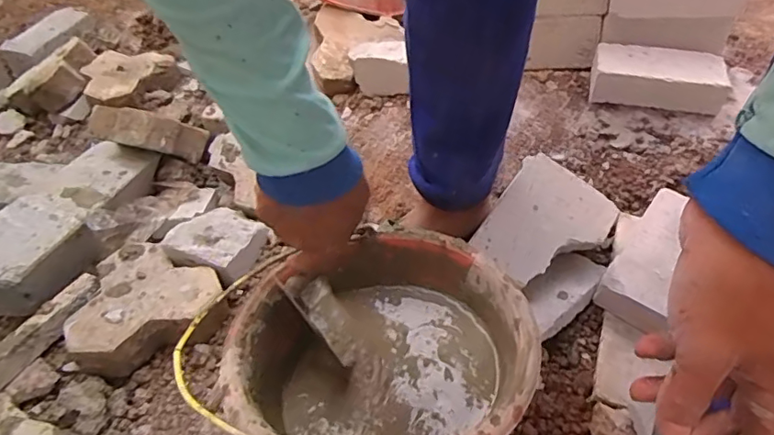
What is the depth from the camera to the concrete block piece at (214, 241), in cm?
84.9
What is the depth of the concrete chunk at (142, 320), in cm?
77.1
